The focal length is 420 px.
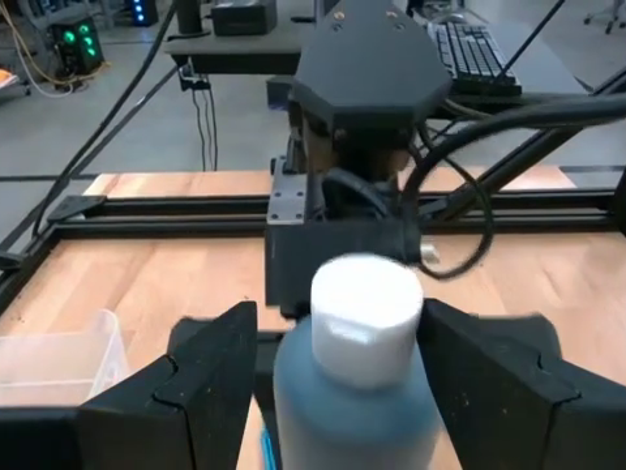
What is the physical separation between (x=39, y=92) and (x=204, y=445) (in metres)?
4.769

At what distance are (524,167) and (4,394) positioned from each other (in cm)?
57.5

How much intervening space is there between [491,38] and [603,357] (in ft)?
2.502

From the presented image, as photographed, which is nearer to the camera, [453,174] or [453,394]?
[453,394]

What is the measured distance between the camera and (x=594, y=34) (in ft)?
14.102

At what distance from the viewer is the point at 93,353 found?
397 millimetres

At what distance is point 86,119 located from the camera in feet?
10.828

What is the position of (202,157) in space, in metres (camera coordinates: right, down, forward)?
(-0.715, -0.501, 2.706)

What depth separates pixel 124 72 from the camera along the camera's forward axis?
432.0 cm

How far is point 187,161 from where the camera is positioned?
267.7cm

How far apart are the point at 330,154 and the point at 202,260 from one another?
0.351 m

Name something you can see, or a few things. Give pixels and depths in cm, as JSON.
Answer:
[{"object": "white cap", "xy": [365, 307], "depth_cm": 9.6}]

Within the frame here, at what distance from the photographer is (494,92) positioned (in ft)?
2.380

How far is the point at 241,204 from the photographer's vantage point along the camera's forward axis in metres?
0.579

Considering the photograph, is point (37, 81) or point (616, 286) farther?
point (37, 81)

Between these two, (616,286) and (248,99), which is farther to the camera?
(248,99)

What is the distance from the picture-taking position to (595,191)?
565mm

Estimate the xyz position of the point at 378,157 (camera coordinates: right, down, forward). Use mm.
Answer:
(29, -35, 190)
